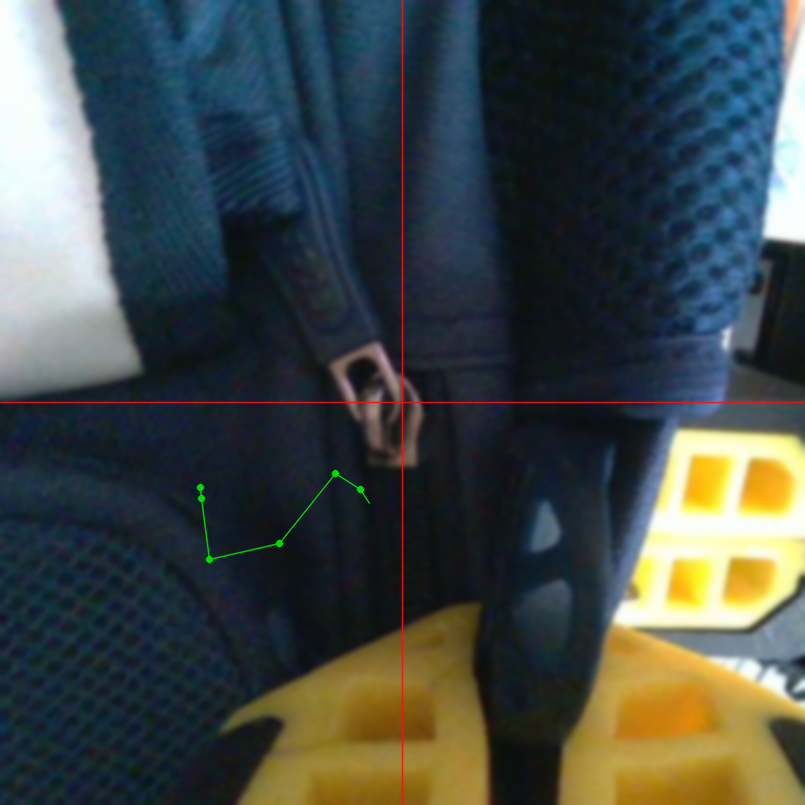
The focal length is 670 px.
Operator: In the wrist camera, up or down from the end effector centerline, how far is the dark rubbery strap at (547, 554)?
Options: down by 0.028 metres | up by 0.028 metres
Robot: up by 0.028 metres
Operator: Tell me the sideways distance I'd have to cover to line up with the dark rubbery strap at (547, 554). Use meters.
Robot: right by 0.003 metres
